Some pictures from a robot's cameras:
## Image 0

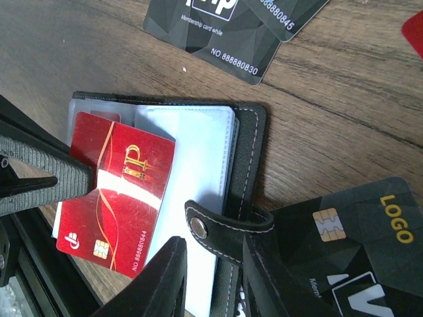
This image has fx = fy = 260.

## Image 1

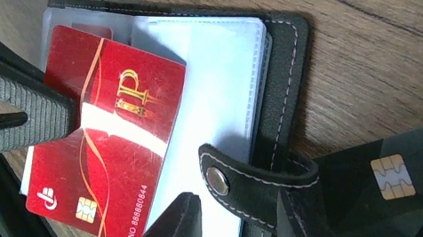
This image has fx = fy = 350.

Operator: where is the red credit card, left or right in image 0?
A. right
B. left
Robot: B
